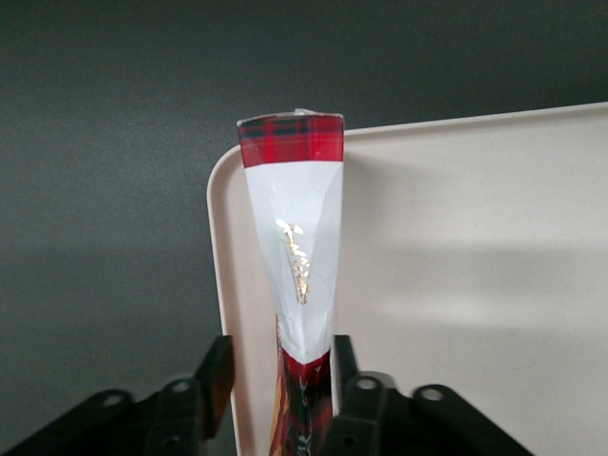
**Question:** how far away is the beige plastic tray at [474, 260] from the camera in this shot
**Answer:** 23.2 cm

